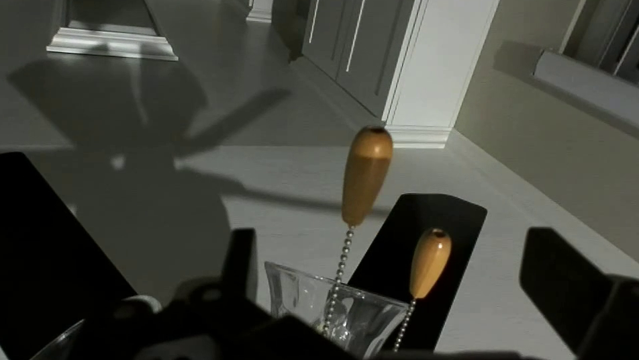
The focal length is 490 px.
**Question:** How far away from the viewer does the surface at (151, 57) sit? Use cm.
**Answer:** The z-distance from the camera to the surface at (151, 57) is 210.7 centimeters.

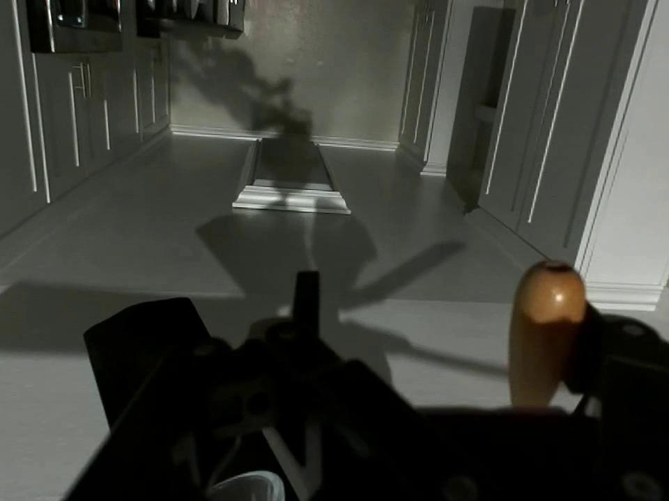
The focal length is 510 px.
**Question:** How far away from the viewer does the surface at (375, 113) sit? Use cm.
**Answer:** The z-distance from the camera to the surface at (375, 113) is 403.5 centimeters.

